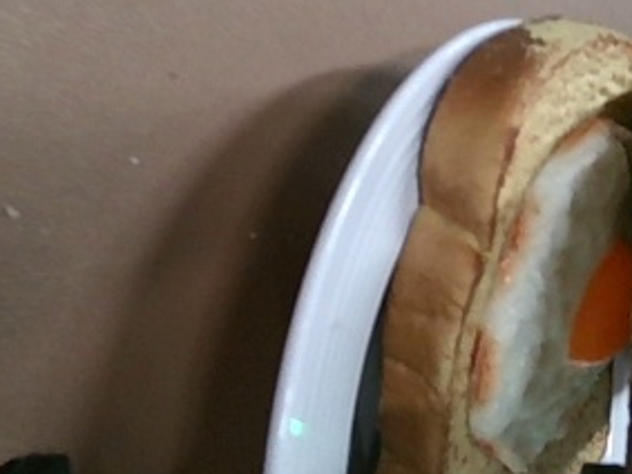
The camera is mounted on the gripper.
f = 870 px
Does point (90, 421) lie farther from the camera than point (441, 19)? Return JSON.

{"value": false}

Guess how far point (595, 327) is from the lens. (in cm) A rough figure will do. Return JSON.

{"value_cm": 21}

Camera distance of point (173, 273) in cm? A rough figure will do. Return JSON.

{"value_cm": 17}

